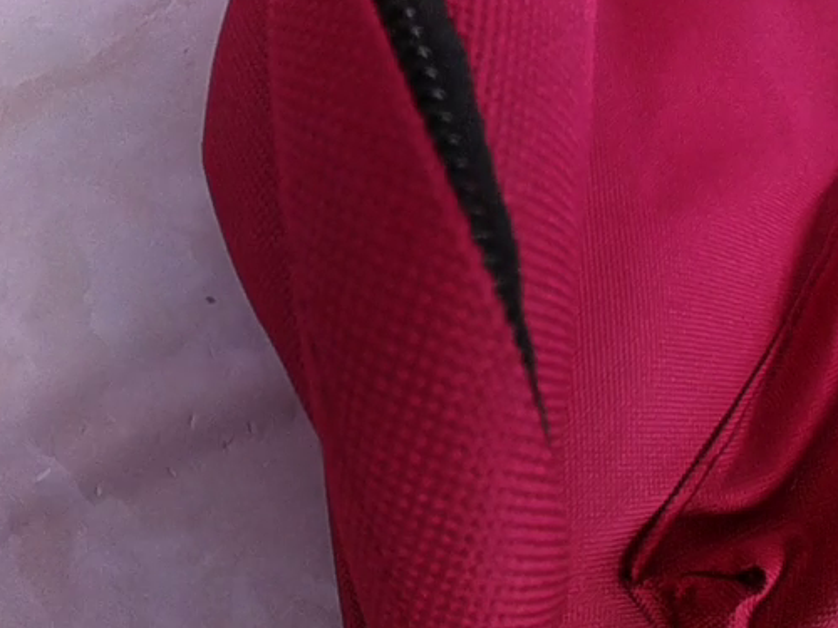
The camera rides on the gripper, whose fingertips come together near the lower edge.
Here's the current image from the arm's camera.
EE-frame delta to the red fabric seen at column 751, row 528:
6 cm right / 0 cm up / 2 cm forward
